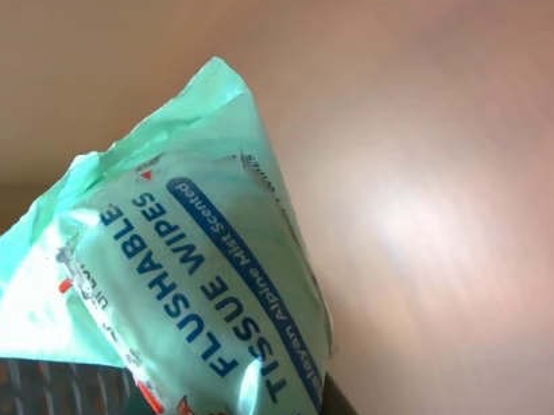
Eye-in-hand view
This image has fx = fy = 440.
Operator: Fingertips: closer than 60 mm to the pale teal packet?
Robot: Yes
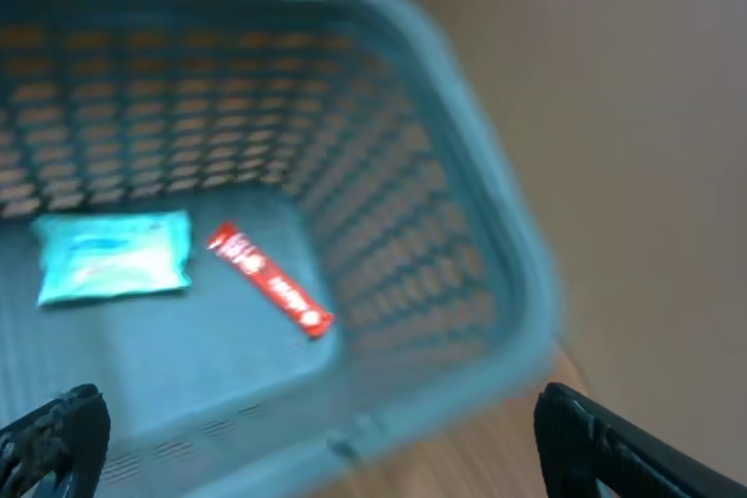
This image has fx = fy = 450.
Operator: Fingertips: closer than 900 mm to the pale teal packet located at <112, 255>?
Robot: Yes
